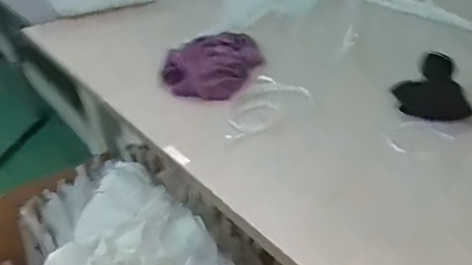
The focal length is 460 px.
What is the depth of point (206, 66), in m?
0.725
